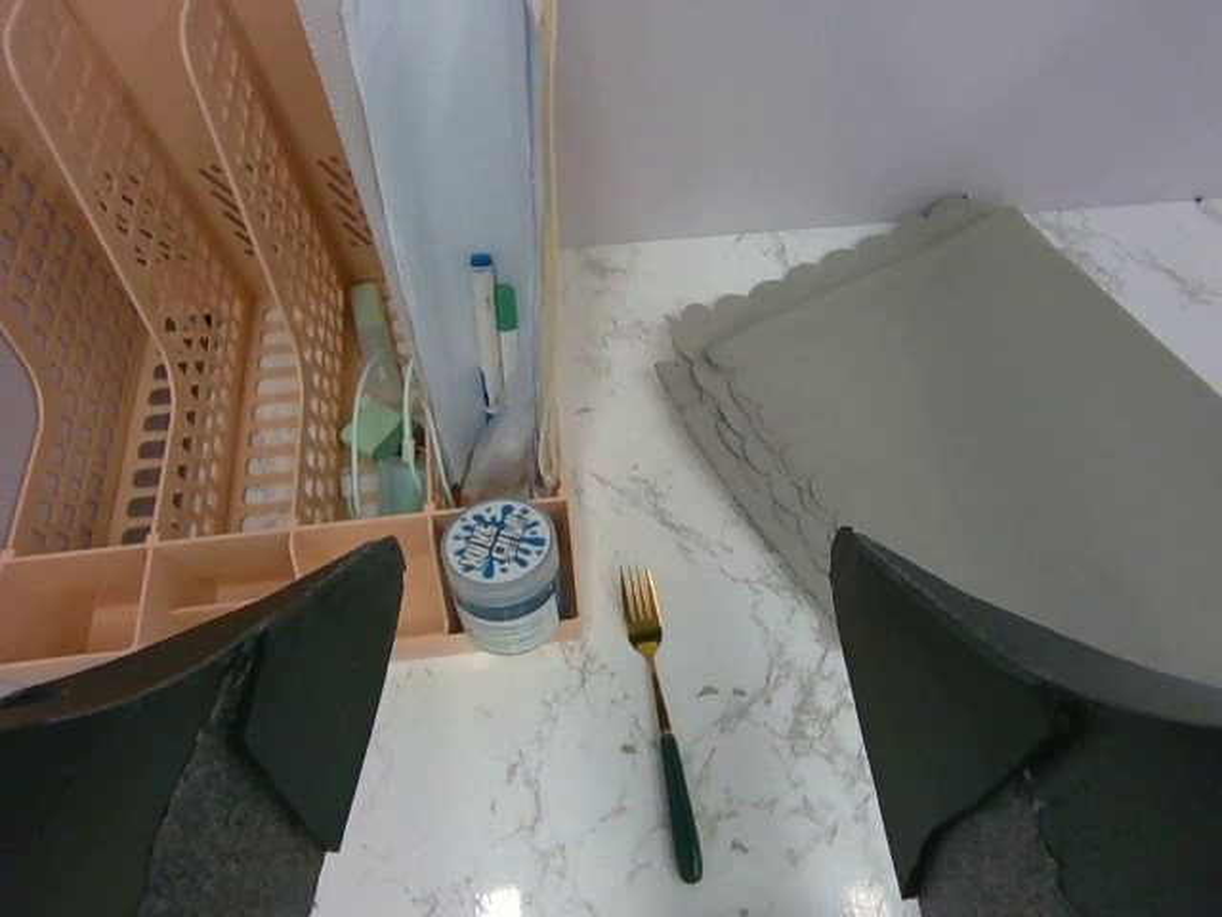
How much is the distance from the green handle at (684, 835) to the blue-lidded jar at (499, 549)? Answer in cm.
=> 20.0
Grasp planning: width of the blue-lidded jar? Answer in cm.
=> 5.9
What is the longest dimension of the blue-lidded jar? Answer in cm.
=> 9.0
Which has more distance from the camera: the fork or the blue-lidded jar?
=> fork
